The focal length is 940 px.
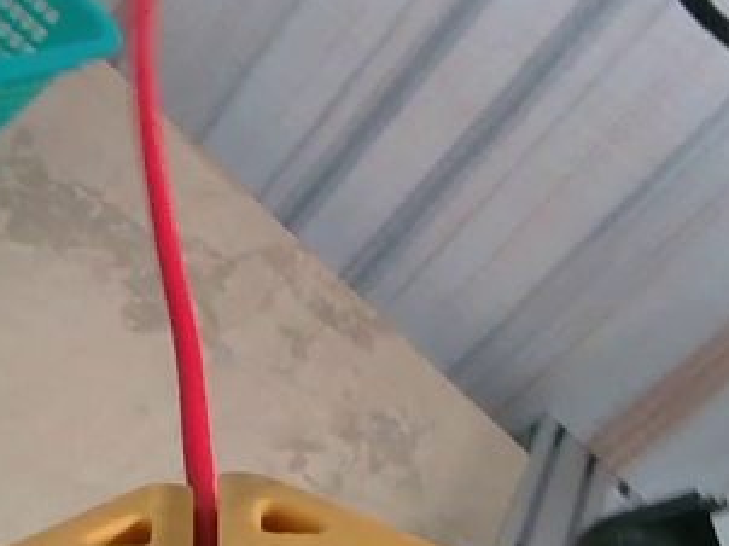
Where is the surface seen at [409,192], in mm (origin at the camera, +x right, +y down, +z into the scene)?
(33, -65, 758)

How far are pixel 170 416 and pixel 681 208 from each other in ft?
1.31

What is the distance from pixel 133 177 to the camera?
63.3cm

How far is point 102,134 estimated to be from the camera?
648mm

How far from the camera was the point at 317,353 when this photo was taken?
62.7cm

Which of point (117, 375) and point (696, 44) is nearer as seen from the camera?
point (117, 375)

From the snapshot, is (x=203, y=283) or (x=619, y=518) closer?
(x=619, y=518)

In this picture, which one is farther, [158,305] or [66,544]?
[158,305]

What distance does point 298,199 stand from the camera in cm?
78.9

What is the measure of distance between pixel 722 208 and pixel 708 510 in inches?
12.51

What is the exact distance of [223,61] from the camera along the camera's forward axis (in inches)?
30.52

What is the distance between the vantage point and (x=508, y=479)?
673 mm

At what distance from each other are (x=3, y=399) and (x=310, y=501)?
37.8 cm

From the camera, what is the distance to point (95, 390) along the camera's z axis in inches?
18.55

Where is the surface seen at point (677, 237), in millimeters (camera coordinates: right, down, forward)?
(215, -27, 710)

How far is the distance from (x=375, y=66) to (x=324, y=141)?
0.244ft

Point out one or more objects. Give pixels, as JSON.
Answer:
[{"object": "red cable", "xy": [167, 211]}]

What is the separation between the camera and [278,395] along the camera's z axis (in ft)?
1.88
